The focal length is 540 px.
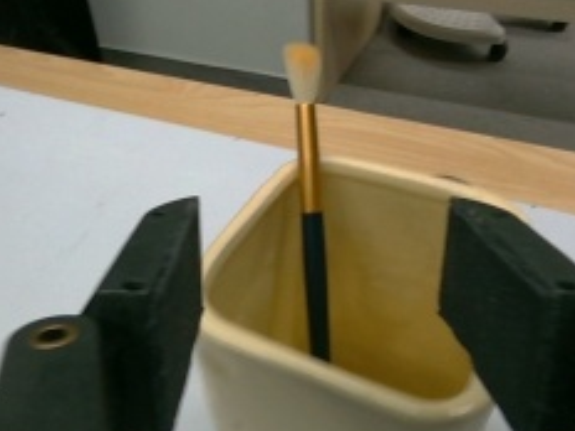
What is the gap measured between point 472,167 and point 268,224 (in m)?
0.252

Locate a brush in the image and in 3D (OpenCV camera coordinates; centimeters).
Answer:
[311,184], at (0.8, -1.0, 17.4)

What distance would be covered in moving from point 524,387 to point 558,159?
0.350 m

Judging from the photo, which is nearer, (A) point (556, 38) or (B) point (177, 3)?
(B) point (177, 3)

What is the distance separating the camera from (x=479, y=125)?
145.4 cm

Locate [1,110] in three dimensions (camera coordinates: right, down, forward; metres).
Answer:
(-0.236, -0.087, 0.436)

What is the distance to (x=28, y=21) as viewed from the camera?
1.406 meters

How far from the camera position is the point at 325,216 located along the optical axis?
0.192 metres

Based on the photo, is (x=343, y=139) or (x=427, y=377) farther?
(x=343, y=139)

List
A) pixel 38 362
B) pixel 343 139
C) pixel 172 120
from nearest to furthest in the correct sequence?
pixel 38 362, pixel 343 139, pixel 172 120

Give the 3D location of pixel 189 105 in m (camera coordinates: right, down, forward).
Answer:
(-0.084, -0.095, 0.460)

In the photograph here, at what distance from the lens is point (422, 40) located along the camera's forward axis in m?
1.853

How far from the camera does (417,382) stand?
8.37 inches

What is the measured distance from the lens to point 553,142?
138.2 cm

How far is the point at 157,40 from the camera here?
1599 millimetres

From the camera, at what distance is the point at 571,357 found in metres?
0.071

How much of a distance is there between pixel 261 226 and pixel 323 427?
6.3 cm

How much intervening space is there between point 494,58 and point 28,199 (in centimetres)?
168.8
